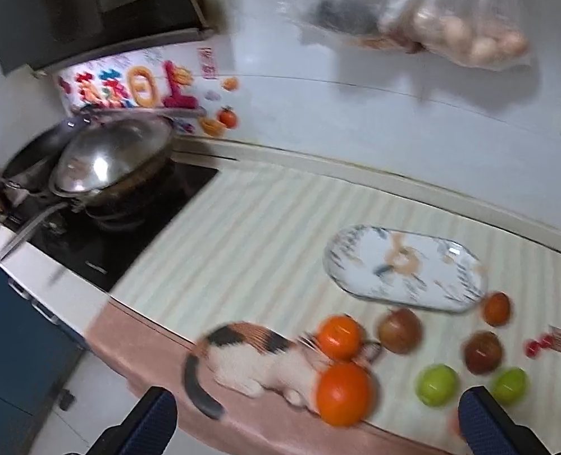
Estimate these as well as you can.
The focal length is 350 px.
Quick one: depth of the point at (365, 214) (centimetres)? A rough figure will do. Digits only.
66
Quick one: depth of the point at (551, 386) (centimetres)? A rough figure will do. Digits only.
36
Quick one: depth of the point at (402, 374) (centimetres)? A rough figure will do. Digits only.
42
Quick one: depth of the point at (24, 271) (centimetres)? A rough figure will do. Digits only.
68
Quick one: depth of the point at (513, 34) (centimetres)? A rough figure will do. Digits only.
33
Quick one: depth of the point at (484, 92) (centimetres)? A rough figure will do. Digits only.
47
